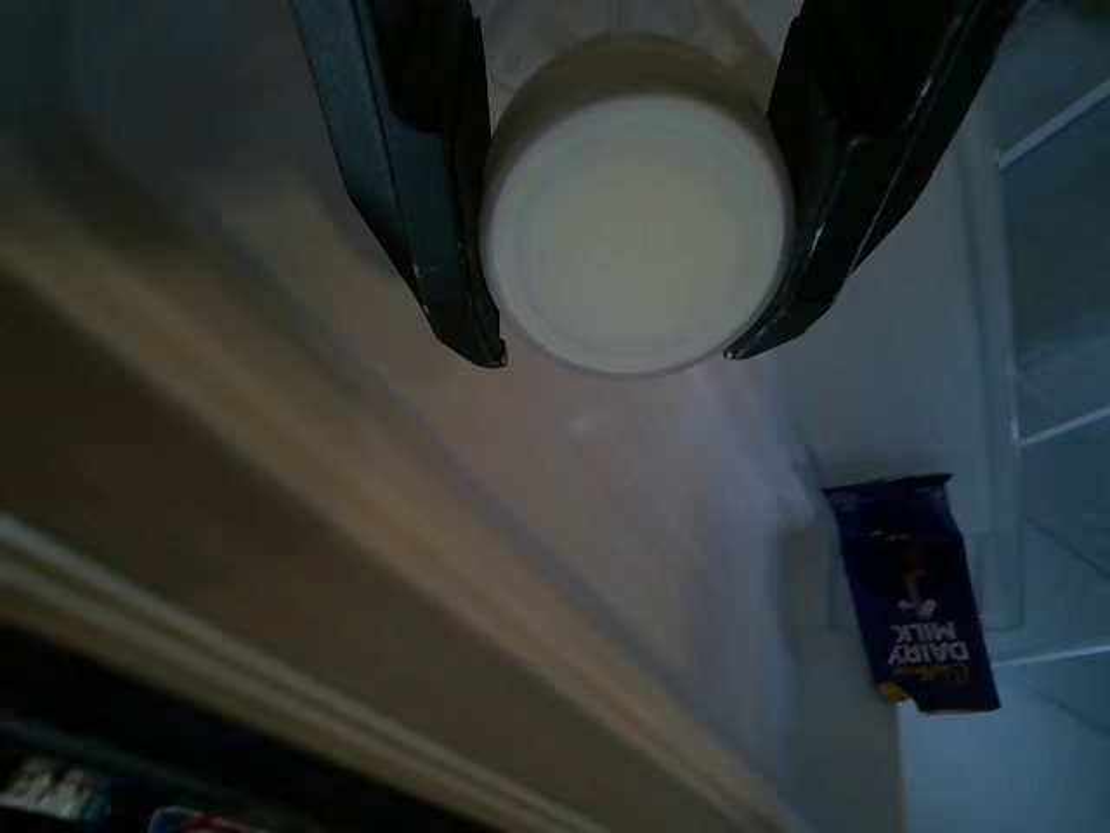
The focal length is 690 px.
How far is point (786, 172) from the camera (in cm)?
7.5
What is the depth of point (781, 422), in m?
0.424
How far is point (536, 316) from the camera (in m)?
0.082
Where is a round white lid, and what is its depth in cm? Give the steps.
Position in the image: (637, 221)
Endpoints: (484, 233), (788, 233)
Size in pixels = 788 − 484 = 304 px
Actual size ≈ 3.4 cm
Depth = focal length × actual size ÷ size in pixels = 690 × 3.4 ÷ 304 = 7.7 cm
